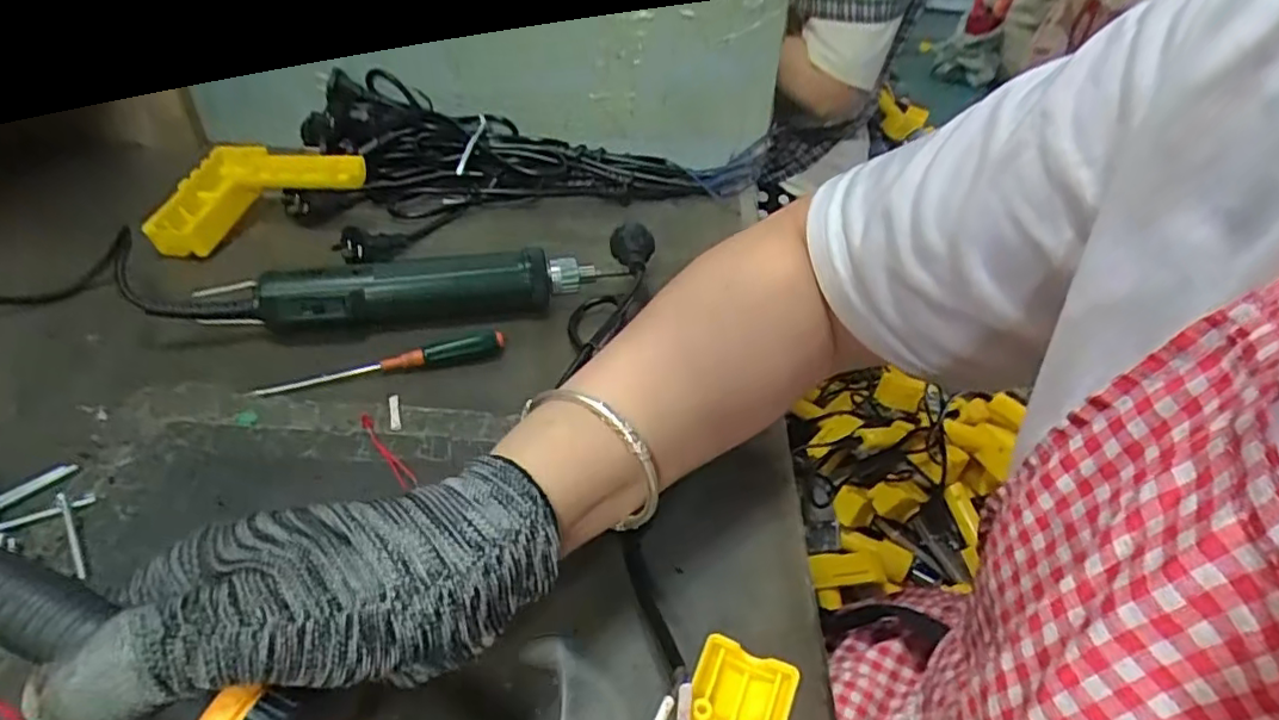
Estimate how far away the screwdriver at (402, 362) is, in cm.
41.9
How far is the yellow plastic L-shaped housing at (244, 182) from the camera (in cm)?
55.7
